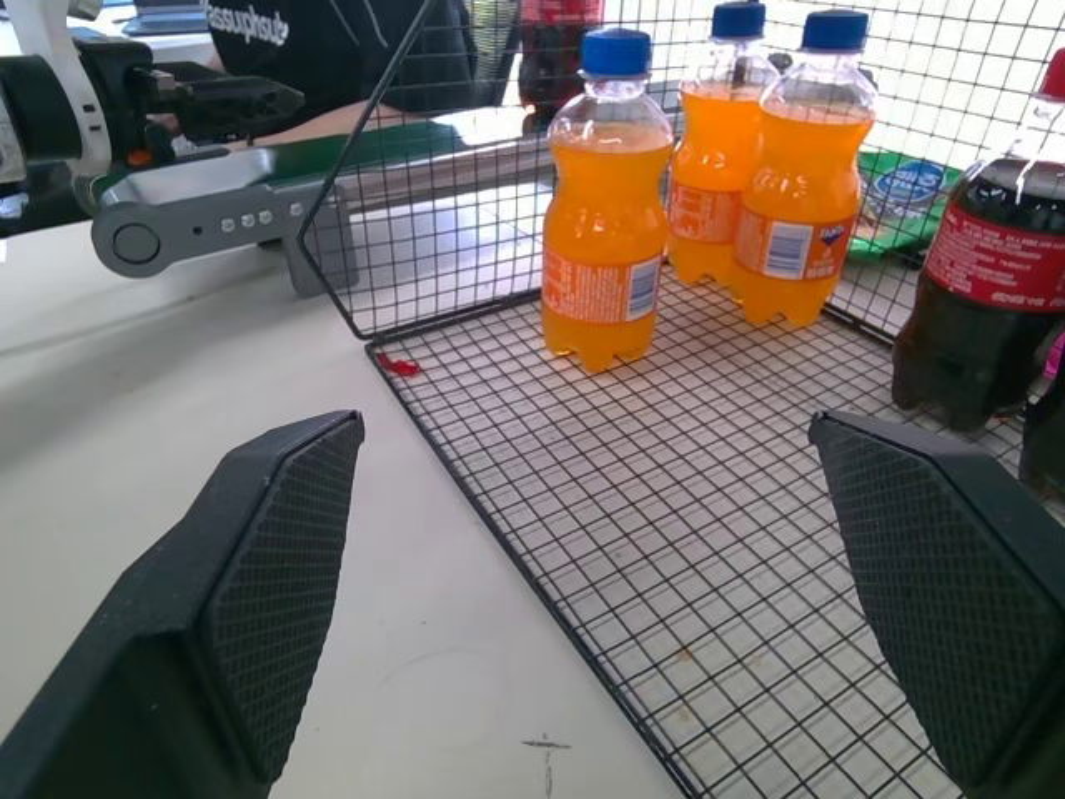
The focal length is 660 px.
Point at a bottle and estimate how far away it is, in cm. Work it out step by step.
Position in the image: (611, 137)
Endpoints: (554, 198), (660, 202)
Span in pixels = √((660 − 554)² + (202 − 198)²) = 106 px
Actual span ≈ 5.0 cm
Depth = focal length × actual span / span in pixels = 660 × 5.0 / 106 = 31.1 cm
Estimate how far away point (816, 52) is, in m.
0.31
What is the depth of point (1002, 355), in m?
0.28
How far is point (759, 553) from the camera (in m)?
0.25
